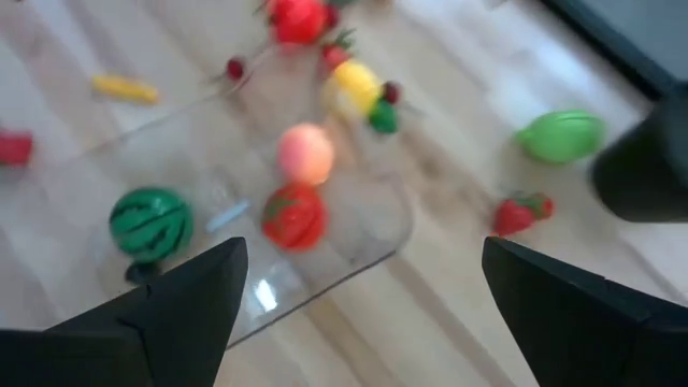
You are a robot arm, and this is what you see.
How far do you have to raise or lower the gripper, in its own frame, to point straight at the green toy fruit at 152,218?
0.055 m down

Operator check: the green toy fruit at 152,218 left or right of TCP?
left

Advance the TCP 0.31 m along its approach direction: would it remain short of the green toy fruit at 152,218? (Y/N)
N

